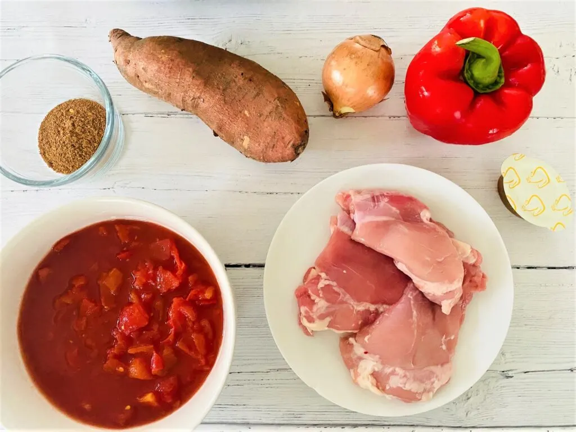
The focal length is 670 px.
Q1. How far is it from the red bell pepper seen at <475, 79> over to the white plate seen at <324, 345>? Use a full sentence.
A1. The red bell pepper seen at <475, 79> and the white plate seen at <324, 345> are 23.4 centimeters apart.

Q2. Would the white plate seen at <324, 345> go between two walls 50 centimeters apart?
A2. yep

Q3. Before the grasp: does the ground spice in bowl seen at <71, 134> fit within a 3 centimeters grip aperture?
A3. nope

